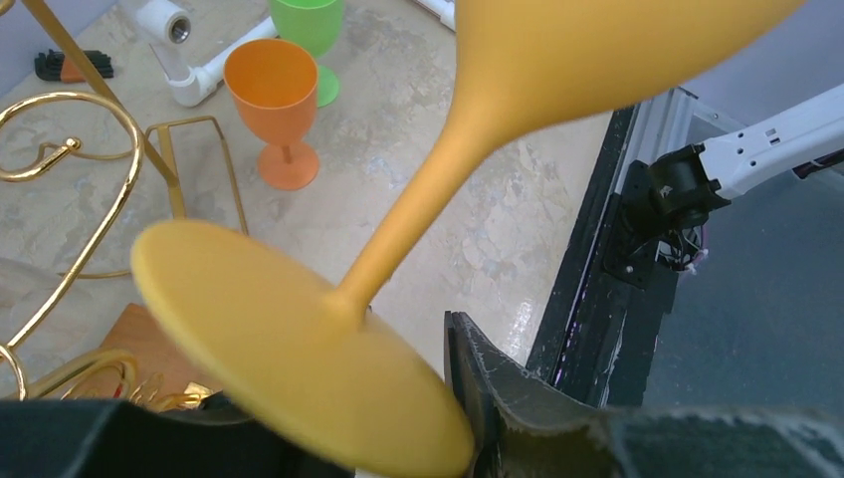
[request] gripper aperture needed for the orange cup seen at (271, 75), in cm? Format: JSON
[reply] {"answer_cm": 6.9}
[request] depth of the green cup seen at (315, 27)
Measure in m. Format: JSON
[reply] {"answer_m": 0.461}
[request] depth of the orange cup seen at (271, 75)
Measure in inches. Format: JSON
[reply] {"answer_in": 17.0}
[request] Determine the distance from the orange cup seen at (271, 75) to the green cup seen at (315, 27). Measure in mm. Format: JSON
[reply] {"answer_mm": 79}
